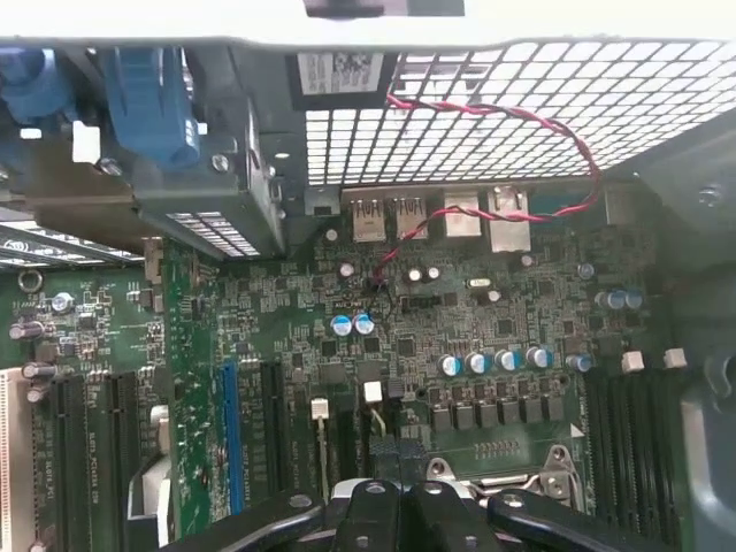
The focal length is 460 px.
Ranking point <173, 75> and the green motherboard at <483, 299> by depth, the farther comes out as the green motherboard at <483, 299>.
Ranking point <710, 175> and point <403, 278> by depth, the farther comes out as point <403, 278>.
Ranking point <375, 247> and point <199, 355> by depth, the farther comes out as point <375, 247>.
Ranking point <46, 138> and point <252, 343> by depth, the farther comes out as point <252, 343>.
A straight line from point <710, 175> to the green motherboard at <483, 299> would be 9 centimeters long.
